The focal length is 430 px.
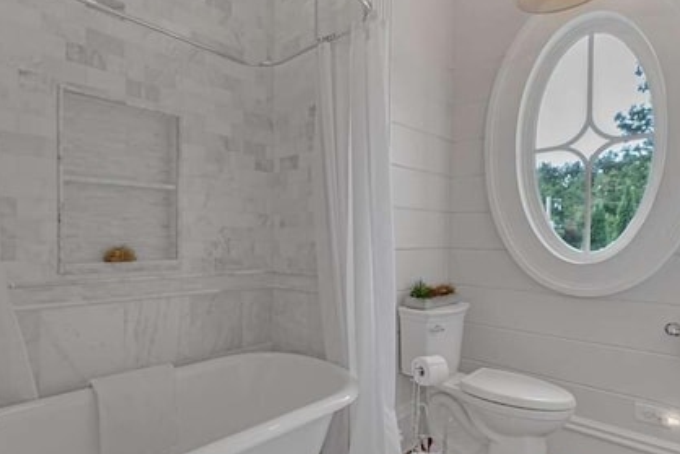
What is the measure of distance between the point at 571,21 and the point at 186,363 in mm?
2687

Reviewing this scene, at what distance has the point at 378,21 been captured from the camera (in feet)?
6.25

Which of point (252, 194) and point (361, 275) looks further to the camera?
point (252, 194)

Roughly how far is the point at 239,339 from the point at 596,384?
6.18 ft

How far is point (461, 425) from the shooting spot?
2289 mm

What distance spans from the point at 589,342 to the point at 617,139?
1058 millimetres

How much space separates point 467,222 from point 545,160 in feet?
1.77

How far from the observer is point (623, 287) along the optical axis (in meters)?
2.18

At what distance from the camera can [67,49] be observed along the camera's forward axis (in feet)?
5.69

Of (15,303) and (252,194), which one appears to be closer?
(15,303)

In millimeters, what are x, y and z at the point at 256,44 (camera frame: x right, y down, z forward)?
(-511, -1072, 2552)

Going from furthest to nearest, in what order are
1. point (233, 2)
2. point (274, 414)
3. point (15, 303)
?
1. point (233, 2)
2. point (274, 414)
3. point (15, 303)

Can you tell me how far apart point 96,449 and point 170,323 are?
0.62 m

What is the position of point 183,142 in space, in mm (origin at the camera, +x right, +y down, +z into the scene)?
(-810, -425, 2138)

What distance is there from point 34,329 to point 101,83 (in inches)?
42.6

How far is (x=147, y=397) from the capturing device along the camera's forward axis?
1705 millimetres

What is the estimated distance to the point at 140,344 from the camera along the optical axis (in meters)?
1.92

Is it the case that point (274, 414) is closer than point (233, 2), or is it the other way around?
point (274, 414)

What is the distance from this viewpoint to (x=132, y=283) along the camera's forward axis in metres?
1.92

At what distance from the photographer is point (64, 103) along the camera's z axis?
174cm

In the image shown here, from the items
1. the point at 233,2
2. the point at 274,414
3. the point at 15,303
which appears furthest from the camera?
the point at 233,2

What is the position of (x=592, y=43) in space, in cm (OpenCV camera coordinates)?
(134, -97, 246)

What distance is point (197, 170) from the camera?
220 centimetres
